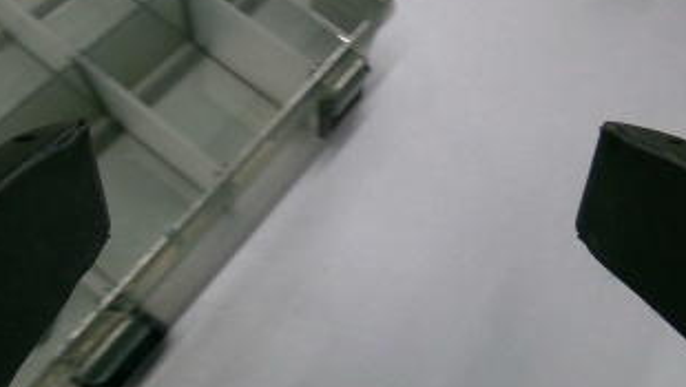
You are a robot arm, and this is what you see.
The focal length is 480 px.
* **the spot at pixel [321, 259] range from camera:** 183 millimetres.
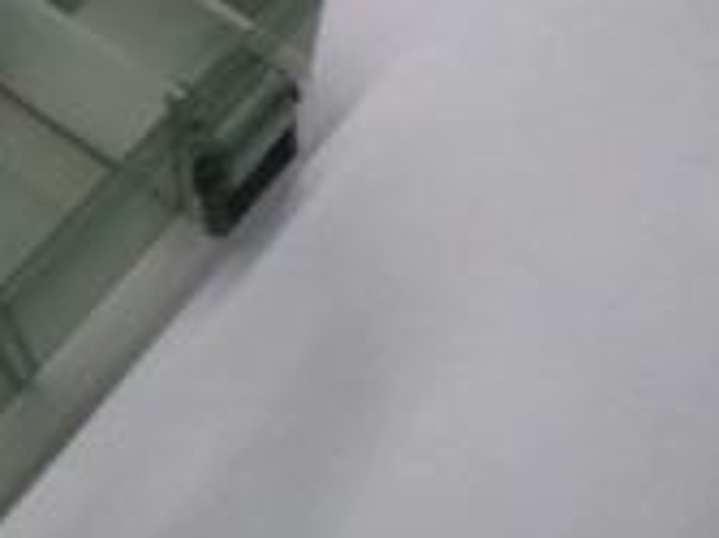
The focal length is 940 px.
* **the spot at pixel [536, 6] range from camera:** 236 millimetres.
